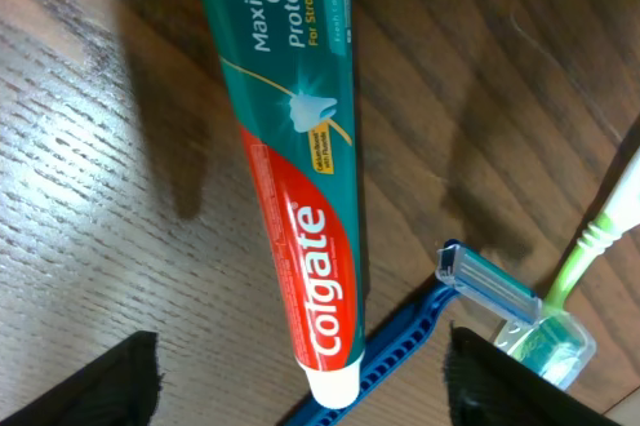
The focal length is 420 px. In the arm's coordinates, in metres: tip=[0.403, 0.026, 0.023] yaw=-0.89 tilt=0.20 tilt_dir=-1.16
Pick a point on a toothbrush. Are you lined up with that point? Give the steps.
Toothbrush: at (639, 176)
Where the gripper would land: (277, 298)
Offset right in the image ≈ 0.103 m
Offset up in the image ≈ 0.026 m
Image right, in the arm's axes = (cos(yaw), sin(yaw)) = (cos(-0.89), sin(-0.89)) = (0.629, -0.777)
Image up, in the arm's axes = (-sin(yaw), cos(yaw)) = (0.777, 0.629)
Move = offset right × image right + offset up × image up = 0.103 × (0.629, -0.777) + 0.026 × (0.777, 0.629) = (0.085, -0.064) m
New position = tip + move = (0.403, 0.026) + (0.085, -0.064) = (0.488, -0.038) m
Length of the move = √(0.085² + (-0.064)²) = 0.106 m
Lined up (within 0.02 m)? 0.106 ≥ 0.02, so no
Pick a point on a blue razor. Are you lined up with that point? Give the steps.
Blue razor: at (395, 345)
Where the gripper would land: (277, 298)
Offset right in the image ≈ 0.039 m
Offset up in the image ≈ -0.031 m
Image right, in the arm's axes = (cos(yaw), sin(yaw)) = (cos(-0.89), sin(-0.89)) = (0.629, -0.777)
Image up, in the arm's axes = (-sin(yaw), cos(yaw)) = (0.777, 0.629)
Move = offset right × image right + offset up × image up = 0.039 × (0.629, -0.777) + (-0.031) × (0.777, 0.629) = (0.000, -0.050) m
New position = tip + move = (0.403, 0.026) + (0.000, -0.050) = (0.403, -0.024) m
Length of the move = √(0.000² + (-0.050)²) = 0.050 m
Lined up (within 0.02 m)? 0.050 ≥ 0.02, so no
